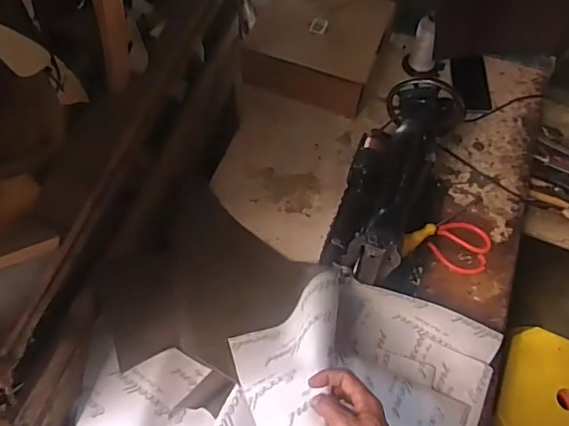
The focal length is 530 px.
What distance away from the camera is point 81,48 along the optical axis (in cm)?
89.3

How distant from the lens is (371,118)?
1.095 metres

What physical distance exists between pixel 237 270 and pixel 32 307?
1.037 ft

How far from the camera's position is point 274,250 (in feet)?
3.053

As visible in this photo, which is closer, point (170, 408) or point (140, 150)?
point (170, 408)

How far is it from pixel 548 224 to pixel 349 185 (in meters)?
0.452

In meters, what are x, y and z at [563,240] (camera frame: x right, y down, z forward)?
(0.585, 0.058, 1.107)

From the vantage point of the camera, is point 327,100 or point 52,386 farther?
point 327,100

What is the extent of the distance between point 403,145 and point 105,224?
524 mm

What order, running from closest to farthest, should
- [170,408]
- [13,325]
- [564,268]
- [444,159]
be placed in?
[13,325], [170,408], [444,159], [564,268]

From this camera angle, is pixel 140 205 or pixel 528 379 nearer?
pixel 140 205

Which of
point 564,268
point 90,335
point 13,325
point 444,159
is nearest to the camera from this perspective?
point 13,325

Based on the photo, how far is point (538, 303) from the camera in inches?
67.85

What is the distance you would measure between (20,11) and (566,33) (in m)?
1.097

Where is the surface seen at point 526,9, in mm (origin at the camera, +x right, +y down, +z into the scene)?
(552, -463, 1211)

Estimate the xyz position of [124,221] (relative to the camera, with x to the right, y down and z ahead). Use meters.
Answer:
(-0.281, 0.015, 0.949)

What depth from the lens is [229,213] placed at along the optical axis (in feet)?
3.206

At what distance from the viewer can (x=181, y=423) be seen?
2.522ft

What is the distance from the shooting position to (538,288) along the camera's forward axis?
1724mm

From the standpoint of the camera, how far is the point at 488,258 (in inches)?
36.79

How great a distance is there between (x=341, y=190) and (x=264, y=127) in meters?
0.198

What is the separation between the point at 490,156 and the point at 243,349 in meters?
0.638

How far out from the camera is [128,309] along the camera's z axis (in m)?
0.853
